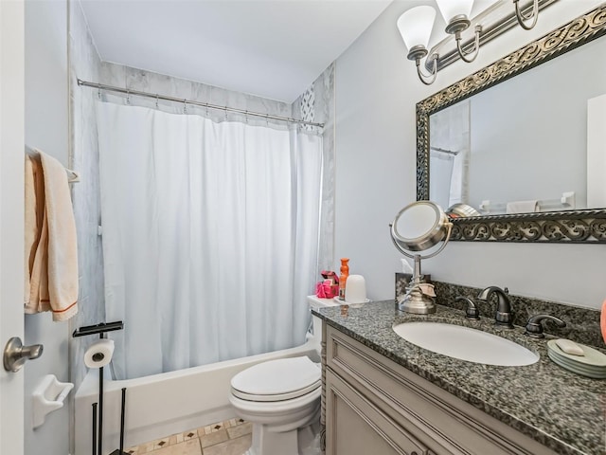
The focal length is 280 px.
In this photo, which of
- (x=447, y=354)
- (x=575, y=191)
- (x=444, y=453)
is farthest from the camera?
(x=447, y=354)

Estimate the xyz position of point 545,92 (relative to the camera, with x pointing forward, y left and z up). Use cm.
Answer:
(88, -77, 43)

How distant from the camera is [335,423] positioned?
1036 mm

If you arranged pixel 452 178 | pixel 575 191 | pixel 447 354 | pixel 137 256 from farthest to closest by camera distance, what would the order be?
pixel 137 256 → pixel 452 178 → pixel 447 354 → pixel 575 191

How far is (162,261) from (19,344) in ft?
3.68

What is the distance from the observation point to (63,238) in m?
0.96

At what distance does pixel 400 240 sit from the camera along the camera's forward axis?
119 centimetres

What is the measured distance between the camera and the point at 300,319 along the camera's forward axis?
2.09 m

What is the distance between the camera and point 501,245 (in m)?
1.00

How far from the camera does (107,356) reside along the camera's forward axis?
1311mm

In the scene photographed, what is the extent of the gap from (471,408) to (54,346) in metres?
1.52

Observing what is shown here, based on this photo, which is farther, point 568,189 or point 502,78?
point 502,78

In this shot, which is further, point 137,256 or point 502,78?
point 137,256

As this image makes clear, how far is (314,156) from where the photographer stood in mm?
2160

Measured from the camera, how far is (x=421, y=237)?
1112 millimetres

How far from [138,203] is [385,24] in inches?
69.0

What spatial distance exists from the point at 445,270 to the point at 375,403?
0.66 m

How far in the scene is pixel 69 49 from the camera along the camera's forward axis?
140 cm

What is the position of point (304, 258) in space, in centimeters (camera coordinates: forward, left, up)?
(210, -1, -23)

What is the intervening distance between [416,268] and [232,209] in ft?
3.98

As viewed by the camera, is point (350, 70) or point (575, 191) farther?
point (350, 70)

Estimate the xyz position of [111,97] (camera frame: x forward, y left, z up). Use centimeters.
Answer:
(162, 112, 76)

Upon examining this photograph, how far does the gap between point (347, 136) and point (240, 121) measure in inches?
30.1
